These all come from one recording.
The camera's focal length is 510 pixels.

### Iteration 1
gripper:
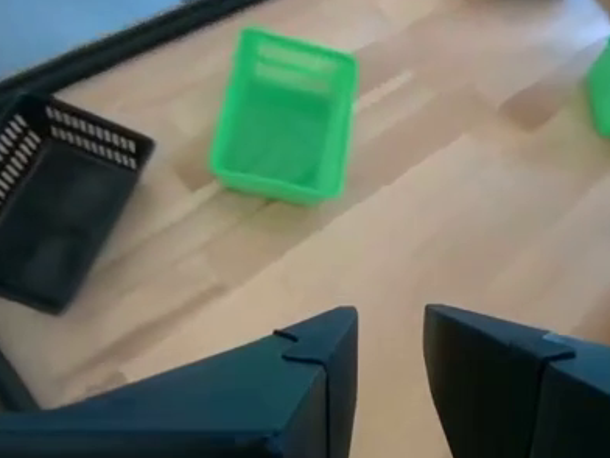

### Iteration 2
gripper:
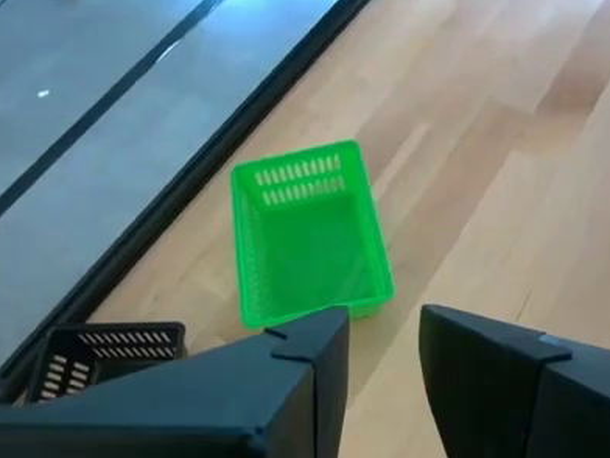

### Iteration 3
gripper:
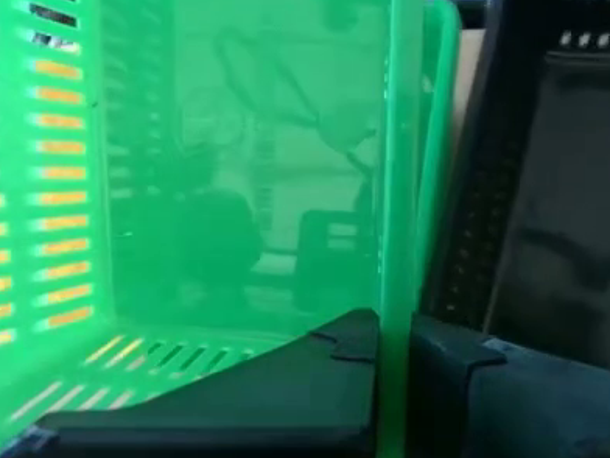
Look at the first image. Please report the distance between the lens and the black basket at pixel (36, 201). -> around 0.430 m
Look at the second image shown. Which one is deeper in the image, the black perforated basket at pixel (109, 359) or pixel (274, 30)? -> pixel (274, 30)
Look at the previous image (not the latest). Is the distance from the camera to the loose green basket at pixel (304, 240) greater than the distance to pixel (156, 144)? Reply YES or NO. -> NO
